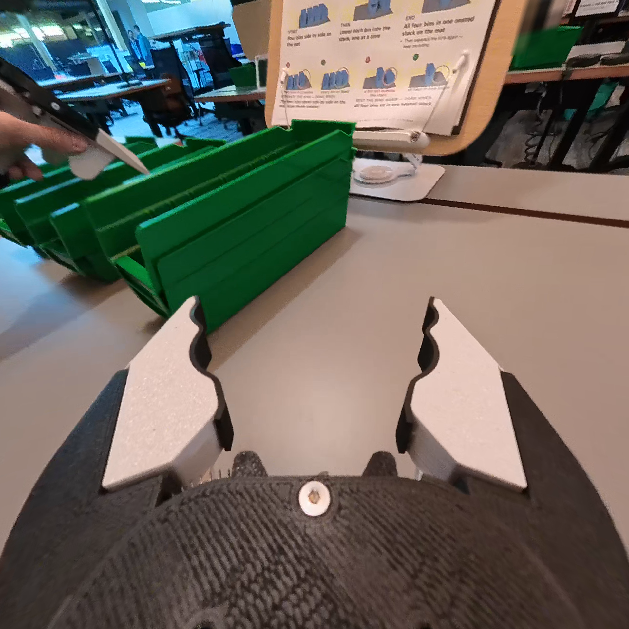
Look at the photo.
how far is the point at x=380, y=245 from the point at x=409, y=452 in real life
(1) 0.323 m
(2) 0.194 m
1
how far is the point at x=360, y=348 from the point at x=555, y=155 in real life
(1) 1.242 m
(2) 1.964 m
2
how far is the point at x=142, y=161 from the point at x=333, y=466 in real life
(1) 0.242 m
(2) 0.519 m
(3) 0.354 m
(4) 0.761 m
2
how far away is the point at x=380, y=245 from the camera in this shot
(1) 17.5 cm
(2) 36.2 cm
2
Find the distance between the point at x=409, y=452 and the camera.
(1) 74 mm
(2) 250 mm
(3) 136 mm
1
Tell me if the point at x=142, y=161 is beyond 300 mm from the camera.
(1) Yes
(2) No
1
